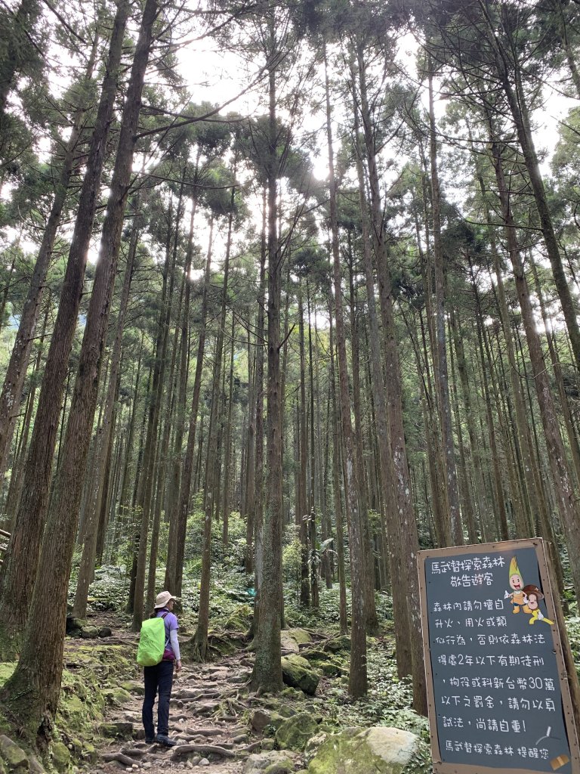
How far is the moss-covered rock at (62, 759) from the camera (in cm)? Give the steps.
Opposite edges: (56, 742), (63, 773)
Real span ≈ 29.2 cm
Span in pixels = √((63 − 56)² + (773 − 742)²) = 32 px
Focal length ≈ 450 px
Distance = focal length × real span ÷ span in pixels = 450 × 29.2 ÷ 32 = 410.6 cm
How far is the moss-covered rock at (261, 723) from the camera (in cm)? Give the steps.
Opposite edges: (259, 709), (259, 734)
Real span ≈ 32.9 cm
Span in pixels = 734 − 709 = 25 px
Distance = focal length × real span ÷ span in pixels = 450 × 32.9 ÷ 25 = 592.2 cm
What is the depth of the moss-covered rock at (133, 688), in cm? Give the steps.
Opposite edges: (120, 685), (143, 684)
Real span ≈ 36.9 cm
Span in pixels = √((143 − 120)² + (685 − 684)²) = 23 px
Distance = focal length × real span ÷ span in pixels = 450 × 36.9 ÷ 23 = 722.0 cm
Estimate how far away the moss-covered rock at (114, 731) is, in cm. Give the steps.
Opposite edges: (98, 729), (133, 730)
Real span ≈ 40.4 cm
Span in pixels = √((133 − 98)² + (730 − 729)²) = 35 px
Distance = focal length × real span ÷ span in pixels = 450 × 40.4 ÷ 35 = 519.4 cm
